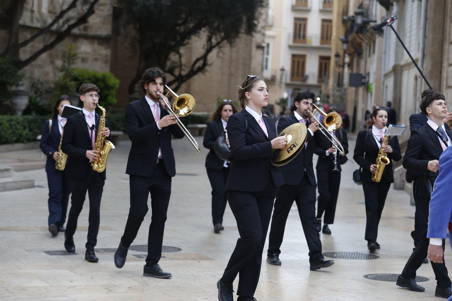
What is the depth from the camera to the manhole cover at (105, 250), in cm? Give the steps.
Edge pixels: (94, 250), (116, 250)
True size across the line of sight: about 26.2 cm
Apparent size = 116 - 94 = 22 px
Focal length: about 650 px
Depth = focal length * true size / apparent size = 650 * 26.2 / 22 = 774.1 cm
